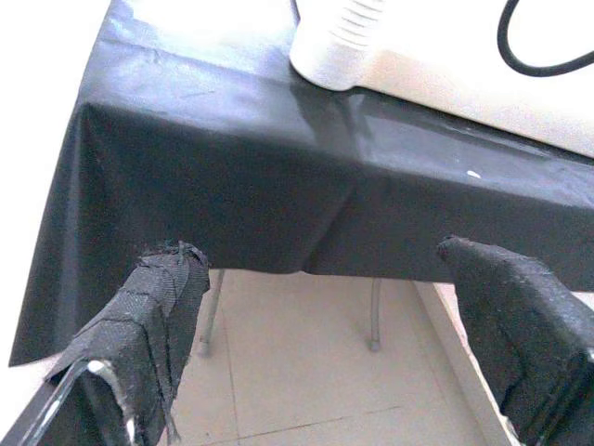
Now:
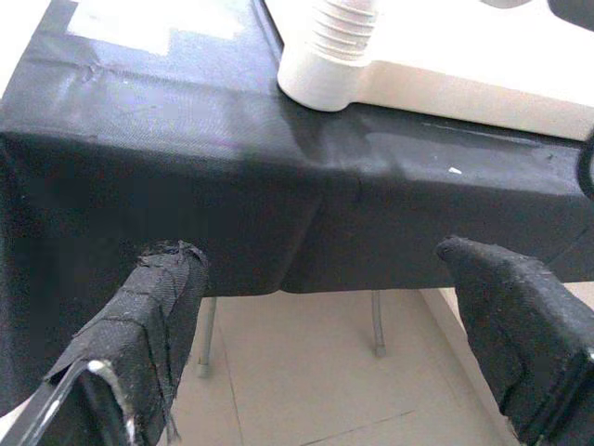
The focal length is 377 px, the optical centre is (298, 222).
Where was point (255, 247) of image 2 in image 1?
[289, 227]
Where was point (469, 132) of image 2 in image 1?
[487, 139]
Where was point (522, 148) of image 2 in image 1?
[536, 159]
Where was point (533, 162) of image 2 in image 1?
[545, 172]
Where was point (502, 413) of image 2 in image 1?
on the gripper
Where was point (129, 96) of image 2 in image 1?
[190, 80]
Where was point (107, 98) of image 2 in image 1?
[171, 81]
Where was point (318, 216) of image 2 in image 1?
[348, 204]
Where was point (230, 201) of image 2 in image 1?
[274, 182]
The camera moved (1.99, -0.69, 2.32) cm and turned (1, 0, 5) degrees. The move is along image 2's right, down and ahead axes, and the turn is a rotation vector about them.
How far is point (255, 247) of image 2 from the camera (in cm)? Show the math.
In image 1: (289, 227)
Lens distortion: small
With the camera's turn undone = (289, 227) rotated by (-1, 0, -5) degrees = (290, 234)
Parallax in x = 290 − 255 = 35 px
Pixels from centre = 290 − 298 = -8 px
Depth = (focal length × move right − pixels from centre × move ahead) / parallax = (377 × 1.99 − (-8) × 2.32) / 35 = (750.23 − (-18.56)) / 35 = 768.79 / 35 = 22.0 cm
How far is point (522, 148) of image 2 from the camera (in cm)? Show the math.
In image 1: (536, 159)
Lens distortion: small
With the camera's turn undone = (536, 159) rotated by (-1, 0, -5) degrees = (529, 145)
Parallax in x = 529 − 522 = 7 px, too small to triangulate
Estimated depth ≈ 32.1 cm
